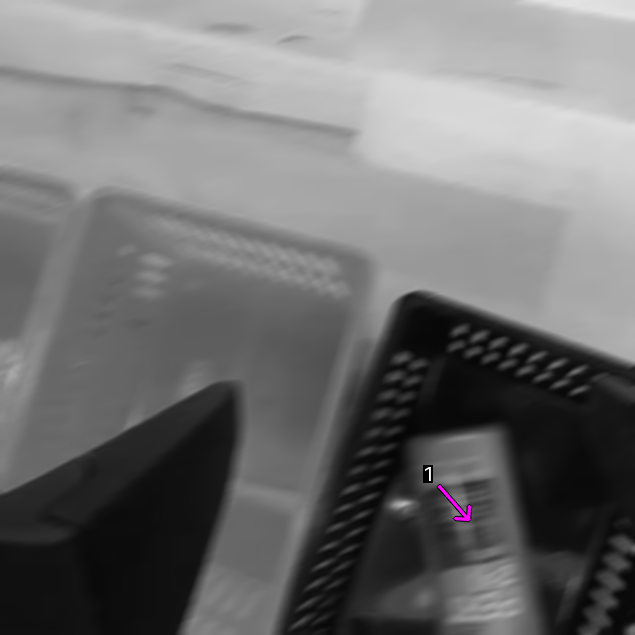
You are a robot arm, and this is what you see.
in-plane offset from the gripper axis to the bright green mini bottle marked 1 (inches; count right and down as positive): 0.9, 3.3
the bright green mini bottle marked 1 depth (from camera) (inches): 8.0
